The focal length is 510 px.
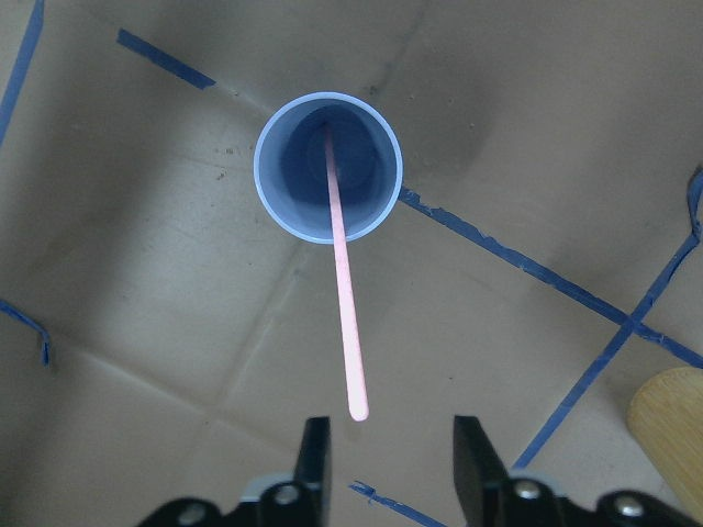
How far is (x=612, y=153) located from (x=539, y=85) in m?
0.07

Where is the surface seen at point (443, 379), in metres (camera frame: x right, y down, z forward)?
(0.069, 0.097, 0.411)

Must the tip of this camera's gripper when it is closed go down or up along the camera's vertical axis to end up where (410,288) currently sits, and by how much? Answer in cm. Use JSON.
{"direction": "up", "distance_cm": 3.8}

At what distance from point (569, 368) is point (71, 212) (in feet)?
1.34

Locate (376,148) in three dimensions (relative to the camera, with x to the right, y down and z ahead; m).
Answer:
(0.013, -0.078, 0.353)

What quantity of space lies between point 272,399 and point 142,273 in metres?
0.15

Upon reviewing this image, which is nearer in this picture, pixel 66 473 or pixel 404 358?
pixel 404 358

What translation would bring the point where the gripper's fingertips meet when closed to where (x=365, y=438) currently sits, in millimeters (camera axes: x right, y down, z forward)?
(-5, 91, 270)

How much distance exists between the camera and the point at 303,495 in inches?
4.41

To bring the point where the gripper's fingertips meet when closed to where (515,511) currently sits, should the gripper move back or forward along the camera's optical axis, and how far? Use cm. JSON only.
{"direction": "back", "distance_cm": 5.6}

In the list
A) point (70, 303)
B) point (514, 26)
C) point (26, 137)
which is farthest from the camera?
point (70, 303)

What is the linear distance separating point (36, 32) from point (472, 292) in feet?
1.21

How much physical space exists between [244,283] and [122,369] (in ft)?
0.44

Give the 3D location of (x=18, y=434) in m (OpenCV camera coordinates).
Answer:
(-0.301, 0.155, 0.447)

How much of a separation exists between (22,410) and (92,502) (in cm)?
10.6

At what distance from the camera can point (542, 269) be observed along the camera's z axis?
0.38 metres

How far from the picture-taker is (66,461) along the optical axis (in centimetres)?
45.2

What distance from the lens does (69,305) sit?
41.1cm

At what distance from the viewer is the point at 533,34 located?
34.0cm

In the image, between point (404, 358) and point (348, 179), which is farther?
point (404, 358)

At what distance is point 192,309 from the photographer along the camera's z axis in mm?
406

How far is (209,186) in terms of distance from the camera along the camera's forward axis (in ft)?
1.24

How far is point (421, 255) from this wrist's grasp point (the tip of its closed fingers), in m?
0.24

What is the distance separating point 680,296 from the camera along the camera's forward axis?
15.05 inches

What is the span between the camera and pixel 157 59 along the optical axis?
1.171 ft

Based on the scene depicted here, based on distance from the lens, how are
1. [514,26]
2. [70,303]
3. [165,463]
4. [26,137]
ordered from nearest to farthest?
[514,26] < [26,137] < [70,303] < [165,463]
